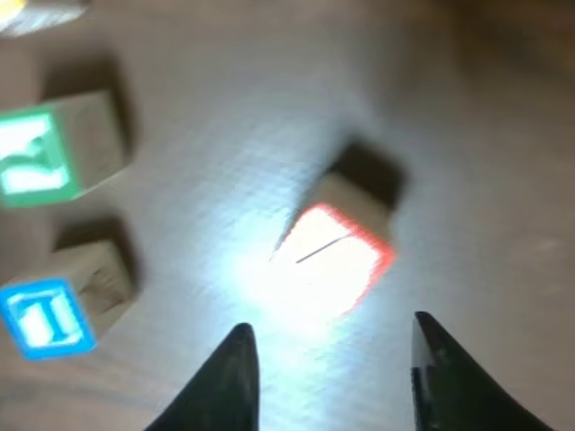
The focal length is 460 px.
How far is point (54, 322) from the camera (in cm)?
16.3
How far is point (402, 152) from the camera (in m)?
0.156
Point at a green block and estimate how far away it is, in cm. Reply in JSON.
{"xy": [20, 140], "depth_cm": 14.1}
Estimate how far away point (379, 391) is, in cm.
19.0
